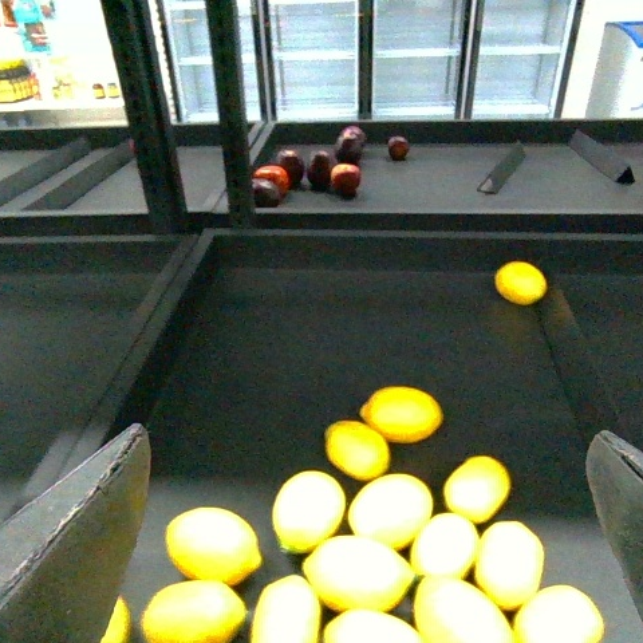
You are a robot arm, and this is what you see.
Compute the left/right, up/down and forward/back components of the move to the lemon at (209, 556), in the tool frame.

Left: 0.107 m, down: 0.325 m, forward: 0.218 m

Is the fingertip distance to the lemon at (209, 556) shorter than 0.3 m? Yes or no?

No

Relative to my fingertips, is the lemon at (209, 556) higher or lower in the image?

Lower

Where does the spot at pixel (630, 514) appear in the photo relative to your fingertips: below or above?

Below

